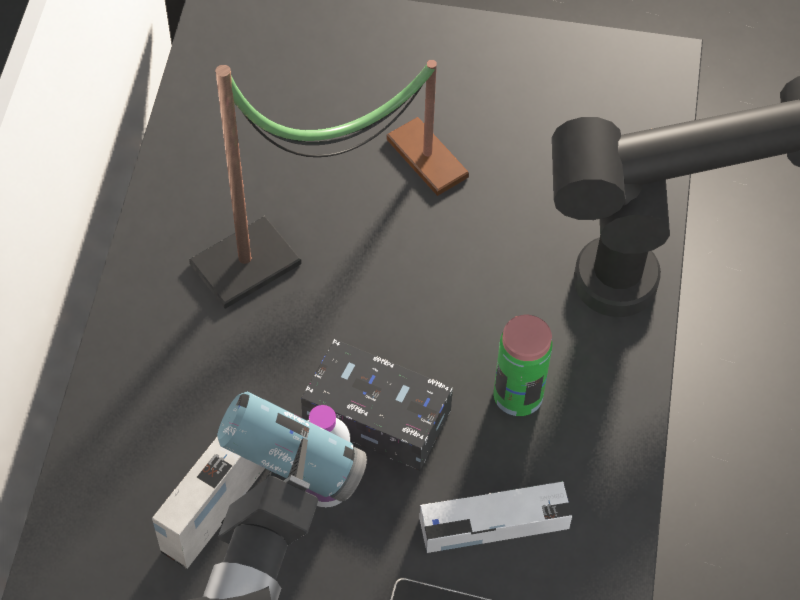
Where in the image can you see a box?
(495, 517)

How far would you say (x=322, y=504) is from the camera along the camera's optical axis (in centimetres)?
202.3

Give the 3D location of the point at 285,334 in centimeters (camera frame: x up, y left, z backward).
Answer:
(-4.4, 14.6, -215.6)

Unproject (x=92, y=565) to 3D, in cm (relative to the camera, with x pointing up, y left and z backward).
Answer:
(-31.3, 36.2, -198.5)

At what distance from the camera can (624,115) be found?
2352mm

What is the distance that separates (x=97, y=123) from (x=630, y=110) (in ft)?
2.416

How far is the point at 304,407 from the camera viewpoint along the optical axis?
2056 millimetres

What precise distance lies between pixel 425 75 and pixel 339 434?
1.638ft

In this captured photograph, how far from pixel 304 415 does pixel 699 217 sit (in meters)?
1.231

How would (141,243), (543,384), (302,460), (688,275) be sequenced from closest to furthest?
(302,460) → (543,384) → (141,243) → (688,275)

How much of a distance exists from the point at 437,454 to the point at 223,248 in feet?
1.320

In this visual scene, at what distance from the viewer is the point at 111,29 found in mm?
2291

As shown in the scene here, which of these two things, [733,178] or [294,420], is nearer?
[294,420]

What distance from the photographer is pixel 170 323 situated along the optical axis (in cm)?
216.3

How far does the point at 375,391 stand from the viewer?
2.046 meters

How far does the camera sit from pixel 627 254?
2.091 metres

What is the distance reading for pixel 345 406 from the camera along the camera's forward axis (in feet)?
6.674

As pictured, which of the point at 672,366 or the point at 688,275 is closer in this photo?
the point at 672,366
